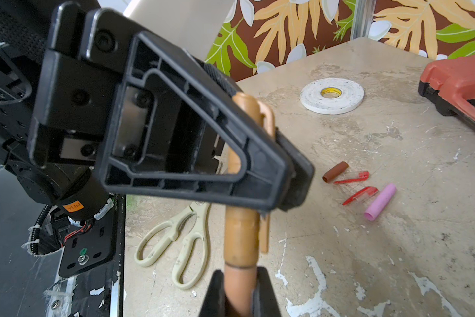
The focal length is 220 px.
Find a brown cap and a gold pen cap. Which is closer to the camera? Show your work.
Brown cap: pixel (336, 170), depth ≈ 32.8 cm
Gold pen cap: pixel (242, 235), depth ≈ 7.6 cm
Compare the depths: 7.6 < 32.8
Answer: gold pen cap
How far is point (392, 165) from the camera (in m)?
0.327
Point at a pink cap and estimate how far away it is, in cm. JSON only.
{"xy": [380, 205], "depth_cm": 27.3}
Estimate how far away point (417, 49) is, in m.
0.567
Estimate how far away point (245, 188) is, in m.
0.072
